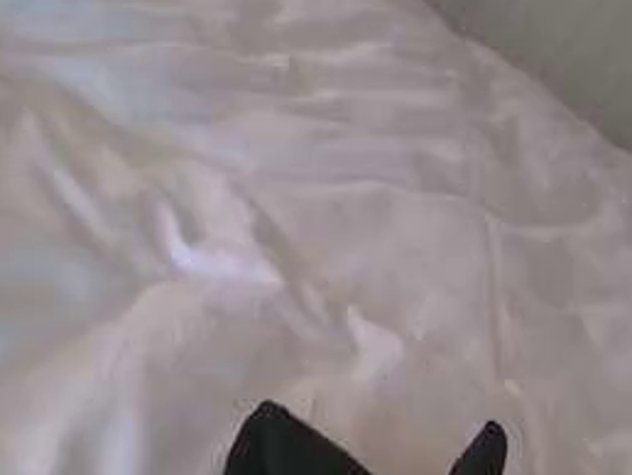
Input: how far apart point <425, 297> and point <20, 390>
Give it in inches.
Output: 11.8 inches.
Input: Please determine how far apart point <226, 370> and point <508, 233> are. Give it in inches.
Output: 16.0 inches.
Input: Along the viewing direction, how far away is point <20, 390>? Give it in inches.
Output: 13.1 inches.
